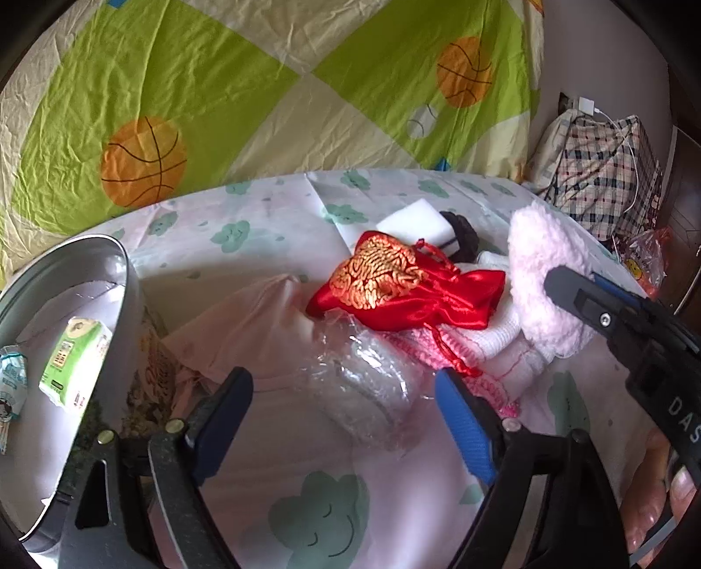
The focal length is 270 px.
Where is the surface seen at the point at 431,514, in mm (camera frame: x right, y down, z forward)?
(43, 105, 94)

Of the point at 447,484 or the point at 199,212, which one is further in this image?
the point at 199,212

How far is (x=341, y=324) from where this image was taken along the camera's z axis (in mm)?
152

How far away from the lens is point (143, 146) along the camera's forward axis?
248mm

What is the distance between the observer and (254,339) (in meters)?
0.15

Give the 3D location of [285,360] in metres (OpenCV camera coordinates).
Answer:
(-0.034, 0.036, 0.153)

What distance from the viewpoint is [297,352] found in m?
0.15

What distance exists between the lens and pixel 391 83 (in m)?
0.32

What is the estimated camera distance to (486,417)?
0.07 m

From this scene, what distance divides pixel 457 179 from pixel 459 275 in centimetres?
39.8

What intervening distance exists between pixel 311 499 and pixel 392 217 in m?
0.21

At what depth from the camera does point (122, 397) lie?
8.2 cm

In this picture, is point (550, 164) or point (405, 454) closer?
point (405, 454)

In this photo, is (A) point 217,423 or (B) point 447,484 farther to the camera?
(B) point 447,484

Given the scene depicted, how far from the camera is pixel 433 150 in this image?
16.91 inches

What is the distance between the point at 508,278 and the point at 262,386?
0.16 meters

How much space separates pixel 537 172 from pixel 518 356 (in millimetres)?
640
